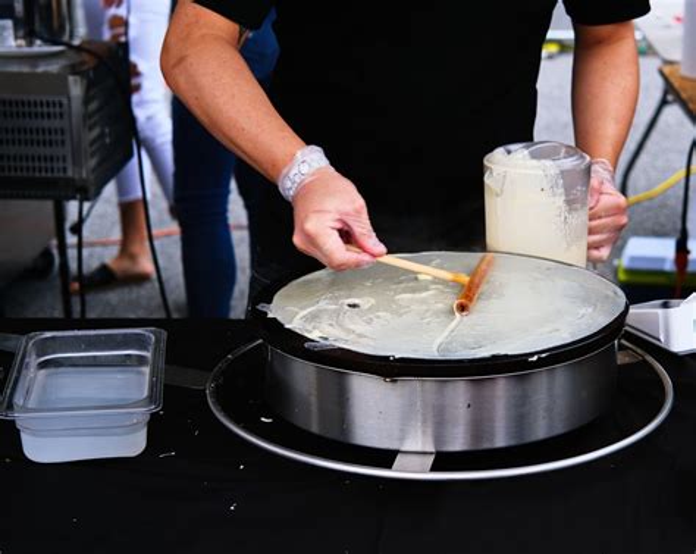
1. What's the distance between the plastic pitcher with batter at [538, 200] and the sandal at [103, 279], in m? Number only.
2.82
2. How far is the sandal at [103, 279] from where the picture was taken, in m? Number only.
4.83
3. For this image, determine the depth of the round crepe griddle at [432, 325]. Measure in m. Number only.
1.98
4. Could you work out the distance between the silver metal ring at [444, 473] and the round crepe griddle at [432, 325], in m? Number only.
0.20
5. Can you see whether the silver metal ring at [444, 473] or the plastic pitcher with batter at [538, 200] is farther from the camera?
plastic pitcher with batter
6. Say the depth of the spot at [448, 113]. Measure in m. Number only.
2.50
